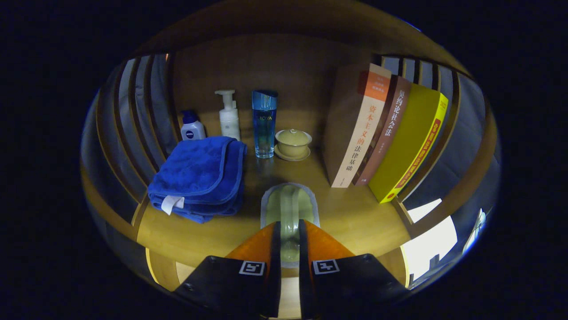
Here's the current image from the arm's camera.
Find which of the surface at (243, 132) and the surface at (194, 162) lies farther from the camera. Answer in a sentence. The surface at (243, 132) is the farther one.
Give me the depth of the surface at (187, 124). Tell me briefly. Estimated at 280 millimetres.
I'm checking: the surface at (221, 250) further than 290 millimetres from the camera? no
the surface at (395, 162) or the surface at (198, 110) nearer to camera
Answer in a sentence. That's the surface at (395, 162).
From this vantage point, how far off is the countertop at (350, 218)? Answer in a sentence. That's 231 millimetres.
